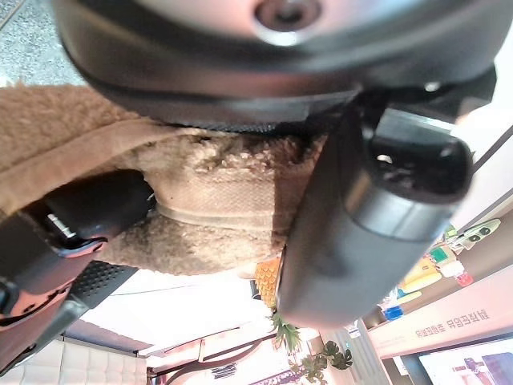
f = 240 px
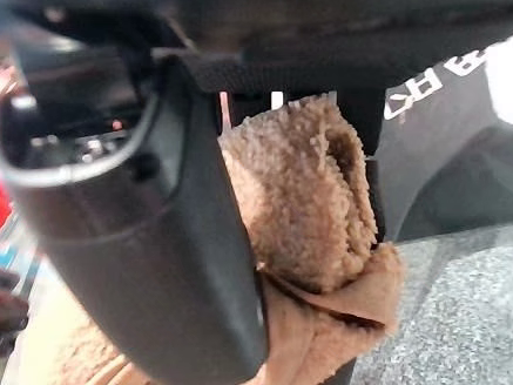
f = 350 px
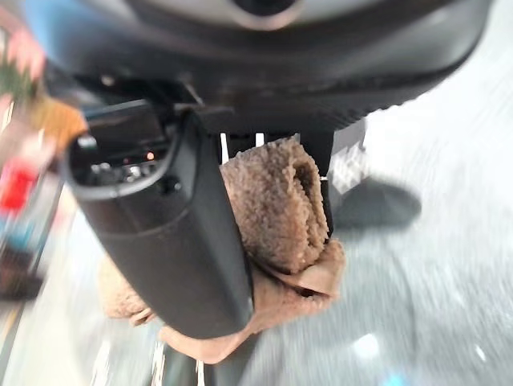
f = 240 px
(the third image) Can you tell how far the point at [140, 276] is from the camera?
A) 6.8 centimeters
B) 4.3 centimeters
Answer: A
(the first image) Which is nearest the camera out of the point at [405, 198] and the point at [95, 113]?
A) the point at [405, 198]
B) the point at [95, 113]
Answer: A
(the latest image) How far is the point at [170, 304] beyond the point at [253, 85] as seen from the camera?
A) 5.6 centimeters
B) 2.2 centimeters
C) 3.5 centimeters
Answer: B
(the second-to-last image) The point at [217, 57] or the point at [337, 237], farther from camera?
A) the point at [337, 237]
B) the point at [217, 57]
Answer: A
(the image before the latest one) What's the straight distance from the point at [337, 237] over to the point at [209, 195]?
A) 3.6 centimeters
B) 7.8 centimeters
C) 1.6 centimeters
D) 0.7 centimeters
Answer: A
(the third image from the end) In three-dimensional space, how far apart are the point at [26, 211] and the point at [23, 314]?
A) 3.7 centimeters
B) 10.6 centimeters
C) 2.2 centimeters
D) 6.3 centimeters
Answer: A
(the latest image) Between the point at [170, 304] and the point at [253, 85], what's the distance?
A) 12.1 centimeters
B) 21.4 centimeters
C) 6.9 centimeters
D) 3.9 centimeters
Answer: C
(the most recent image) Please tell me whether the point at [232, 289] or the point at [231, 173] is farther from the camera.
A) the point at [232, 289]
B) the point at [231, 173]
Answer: B
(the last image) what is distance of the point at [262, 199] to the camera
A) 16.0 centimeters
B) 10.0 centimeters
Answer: B
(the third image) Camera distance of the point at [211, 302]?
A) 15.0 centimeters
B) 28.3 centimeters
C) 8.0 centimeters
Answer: C
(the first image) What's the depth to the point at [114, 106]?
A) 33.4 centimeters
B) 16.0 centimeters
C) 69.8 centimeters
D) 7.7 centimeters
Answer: D
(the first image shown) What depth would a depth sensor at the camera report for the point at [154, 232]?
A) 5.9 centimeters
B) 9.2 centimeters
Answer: B
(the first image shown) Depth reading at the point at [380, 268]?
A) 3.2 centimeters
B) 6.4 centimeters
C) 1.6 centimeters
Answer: B
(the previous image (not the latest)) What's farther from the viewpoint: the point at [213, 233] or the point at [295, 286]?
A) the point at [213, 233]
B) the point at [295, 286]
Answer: B
